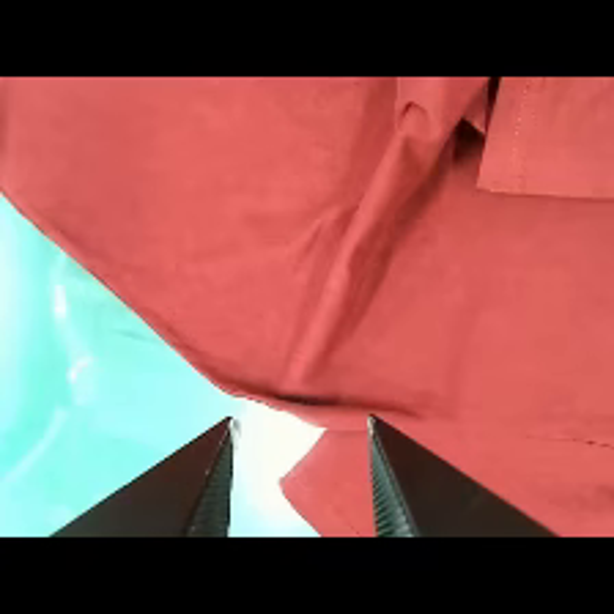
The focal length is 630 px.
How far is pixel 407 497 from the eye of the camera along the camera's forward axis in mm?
133

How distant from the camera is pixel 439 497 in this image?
121mm

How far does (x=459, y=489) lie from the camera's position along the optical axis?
124mm

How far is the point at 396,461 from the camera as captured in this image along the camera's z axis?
14.3 cm

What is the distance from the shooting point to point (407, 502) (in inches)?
5.21

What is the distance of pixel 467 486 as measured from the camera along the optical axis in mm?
125

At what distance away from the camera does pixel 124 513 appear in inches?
4.34

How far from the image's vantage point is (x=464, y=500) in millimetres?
119

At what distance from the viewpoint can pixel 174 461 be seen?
0.136m
